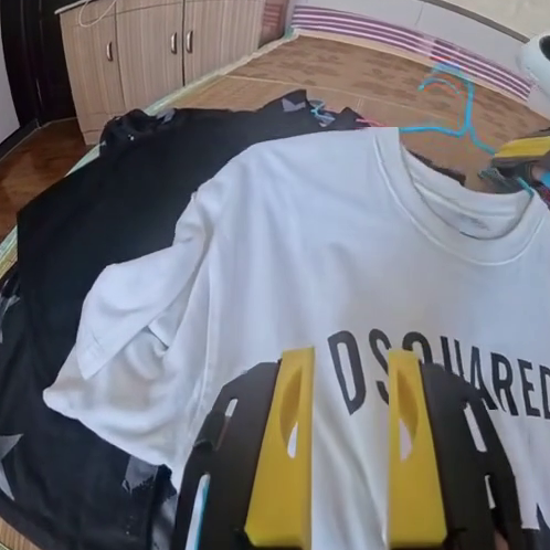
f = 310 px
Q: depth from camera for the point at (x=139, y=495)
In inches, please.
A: About 7.3 inches
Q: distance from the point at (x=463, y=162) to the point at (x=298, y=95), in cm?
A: About 38.5 centimetres
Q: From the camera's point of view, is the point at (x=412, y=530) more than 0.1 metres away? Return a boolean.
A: False
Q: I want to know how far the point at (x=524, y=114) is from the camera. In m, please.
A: About 1.195 metres
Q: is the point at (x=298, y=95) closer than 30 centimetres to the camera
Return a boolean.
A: False
